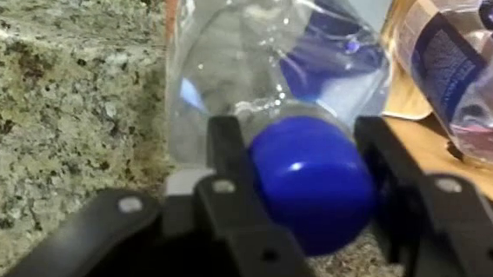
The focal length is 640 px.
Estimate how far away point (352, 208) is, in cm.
14.3
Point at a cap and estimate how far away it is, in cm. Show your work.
Pixel: (316, 188)
Endpoints: (281, 119), (345, 245)
Size in pixels = sqrt((345 - 281)**2 + (245 - 119)**2) = 141 px
Physical size ~ 3.3 cm
Distance from the camera = focal length * physical size / size in pixels = 640 * 3.3 / 141 = 15.0 cm
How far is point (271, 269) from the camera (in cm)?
9.4
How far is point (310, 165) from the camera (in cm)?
14.2
